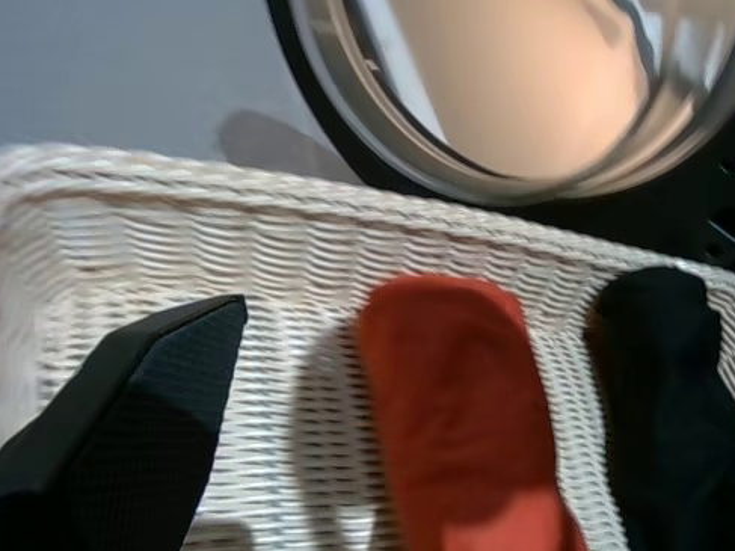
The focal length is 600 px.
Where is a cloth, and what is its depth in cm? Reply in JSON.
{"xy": [491, 536], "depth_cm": 22.0}
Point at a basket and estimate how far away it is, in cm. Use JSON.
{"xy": [76, 242], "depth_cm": 21.5}
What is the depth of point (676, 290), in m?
0.330
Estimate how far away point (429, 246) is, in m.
0.280
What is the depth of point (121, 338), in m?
0.082
